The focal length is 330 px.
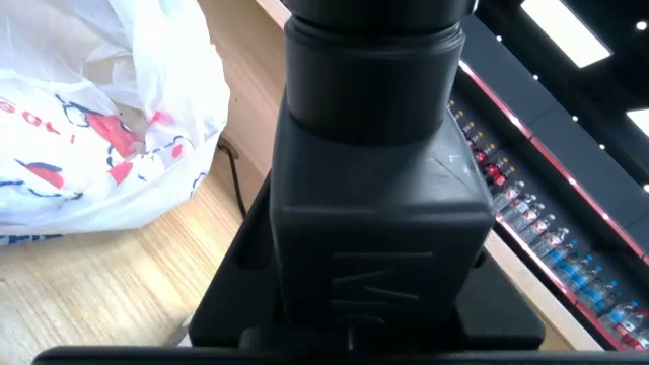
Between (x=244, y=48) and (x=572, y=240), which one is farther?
(x=572, y=240)

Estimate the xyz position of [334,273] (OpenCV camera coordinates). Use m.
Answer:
(0.002, 0.016, 0.061)

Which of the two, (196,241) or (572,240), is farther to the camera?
(572,240)

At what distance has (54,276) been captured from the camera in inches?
6.30

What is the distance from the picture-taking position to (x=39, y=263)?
159mm

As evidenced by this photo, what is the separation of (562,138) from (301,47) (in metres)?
2.396

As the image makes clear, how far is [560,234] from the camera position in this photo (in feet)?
6.137

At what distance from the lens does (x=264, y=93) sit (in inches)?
19.23

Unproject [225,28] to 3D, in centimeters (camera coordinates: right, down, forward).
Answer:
(-14.2, -23.2, 48.9)

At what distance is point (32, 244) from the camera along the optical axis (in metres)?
0.163

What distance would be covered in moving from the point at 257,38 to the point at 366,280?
48.9 cm

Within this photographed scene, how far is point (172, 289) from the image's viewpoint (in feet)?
0.695

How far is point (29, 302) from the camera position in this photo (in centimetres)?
14.5

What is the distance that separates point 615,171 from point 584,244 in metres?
0.469

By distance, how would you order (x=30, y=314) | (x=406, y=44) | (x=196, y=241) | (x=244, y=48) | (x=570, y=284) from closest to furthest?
(x=406, y=44) → (x=30, y=314) → (x=196, y=241) → (x=244, y=48) → (x=570, y=284)

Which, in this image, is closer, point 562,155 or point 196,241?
point 196,241

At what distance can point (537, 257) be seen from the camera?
6.106 feet

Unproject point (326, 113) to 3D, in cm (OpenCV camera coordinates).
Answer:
(0.1, -1.3, 6.2)

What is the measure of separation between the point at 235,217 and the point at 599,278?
2273 mm

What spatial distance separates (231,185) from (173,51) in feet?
0.498

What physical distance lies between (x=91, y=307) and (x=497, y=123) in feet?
7.139

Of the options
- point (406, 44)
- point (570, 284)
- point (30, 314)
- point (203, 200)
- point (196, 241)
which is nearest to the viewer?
point (406, 44)

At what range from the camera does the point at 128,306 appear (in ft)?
0.588
